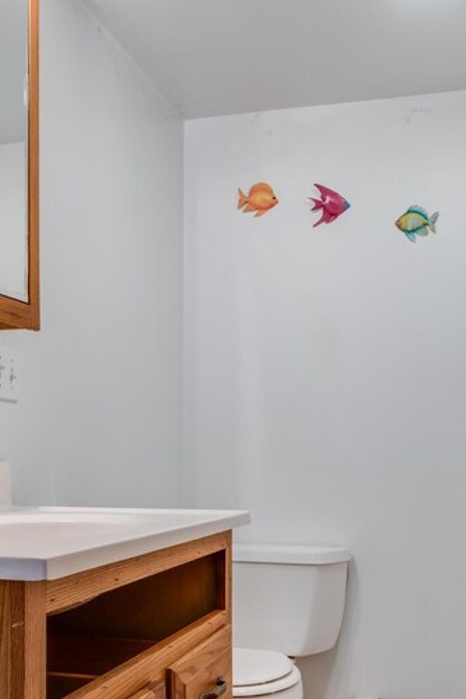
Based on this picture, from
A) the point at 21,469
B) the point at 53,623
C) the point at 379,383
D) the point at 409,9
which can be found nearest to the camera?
the point at 53,623

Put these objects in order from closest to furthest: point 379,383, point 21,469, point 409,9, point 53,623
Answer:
point 53,623, point 21,469, point 409,9, point 379,383

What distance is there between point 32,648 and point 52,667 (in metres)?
0.46

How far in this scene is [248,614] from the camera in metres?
2.32

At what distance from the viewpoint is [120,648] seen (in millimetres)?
1300

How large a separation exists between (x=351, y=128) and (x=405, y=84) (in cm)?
22

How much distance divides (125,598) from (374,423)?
137 centimetres

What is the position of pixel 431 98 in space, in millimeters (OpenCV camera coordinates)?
(656, -807, 2631)

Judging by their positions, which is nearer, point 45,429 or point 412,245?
point 45,429

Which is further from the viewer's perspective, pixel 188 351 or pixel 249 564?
pixel 188 351

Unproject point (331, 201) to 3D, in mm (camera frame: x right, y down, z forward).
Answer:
(337, -488, 2672)

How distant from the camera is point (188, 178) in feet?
9.36

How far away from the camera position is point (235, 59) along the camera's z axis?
2439mm

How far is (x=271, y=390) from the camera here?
265 cm

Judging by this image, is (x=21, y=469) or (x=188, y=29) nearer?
(x=21, y=469)

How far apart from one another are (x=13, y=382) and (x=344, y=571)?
4.16 feet

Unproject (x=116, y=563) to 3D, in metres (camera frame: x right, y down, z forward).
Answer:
(-0.16, 0.29, 0.99)

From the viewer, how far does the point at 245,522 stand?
1.47m

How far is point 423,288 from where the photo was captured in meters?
2.55

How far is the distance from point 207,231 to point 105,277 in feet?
2.30

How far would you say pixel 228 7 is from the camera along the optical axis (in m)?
2.17

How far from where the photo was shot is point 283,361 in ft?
8.71

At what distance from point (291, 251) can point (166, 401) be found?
674 millimetres
